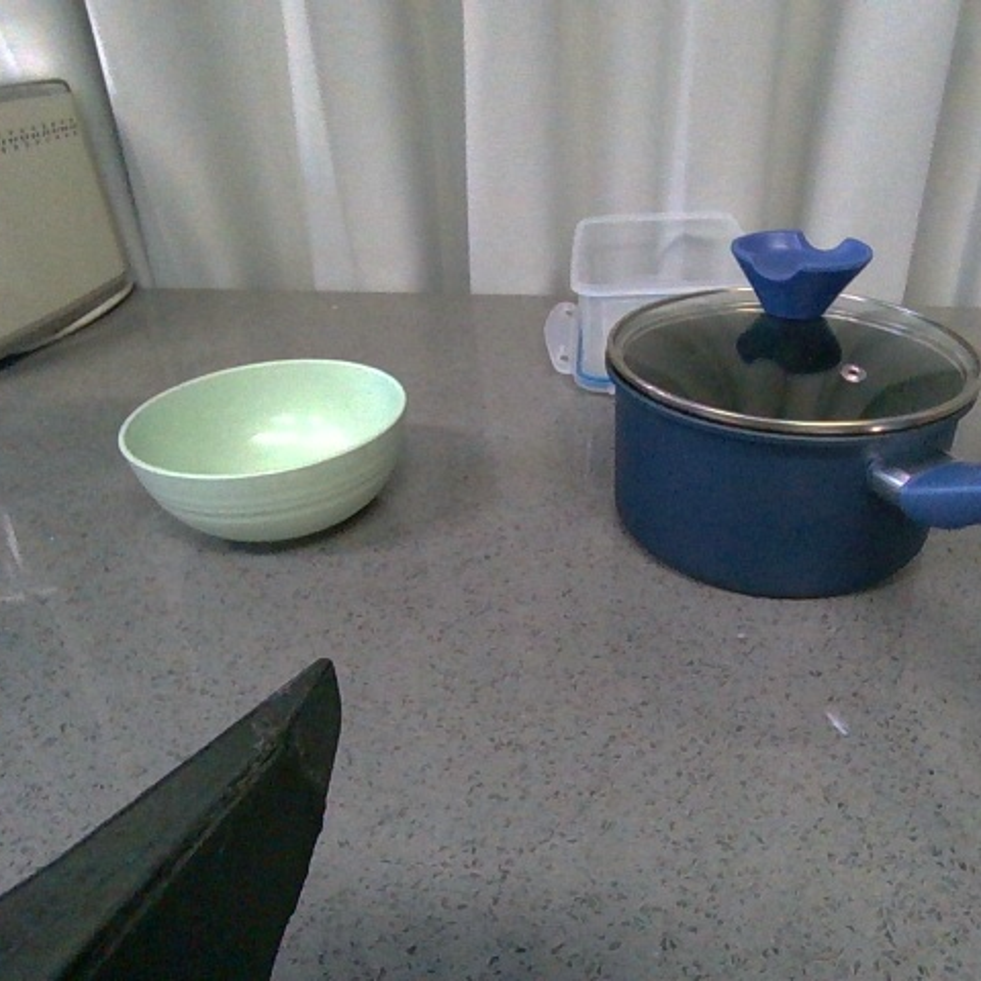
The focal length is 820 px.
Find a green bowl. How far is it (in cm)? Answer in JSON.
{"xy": [266, 450], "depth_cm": 45.5}
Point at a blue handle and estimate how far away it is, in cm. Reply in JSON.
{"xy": [798, 276], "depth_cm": 33.7}
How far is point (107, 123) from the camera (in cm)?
70.0
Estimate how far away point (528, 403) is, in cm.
54.3
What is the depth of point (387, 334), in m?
0.662
